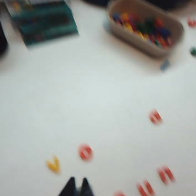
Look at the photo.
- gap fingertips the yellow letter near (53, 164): 37 centimetres
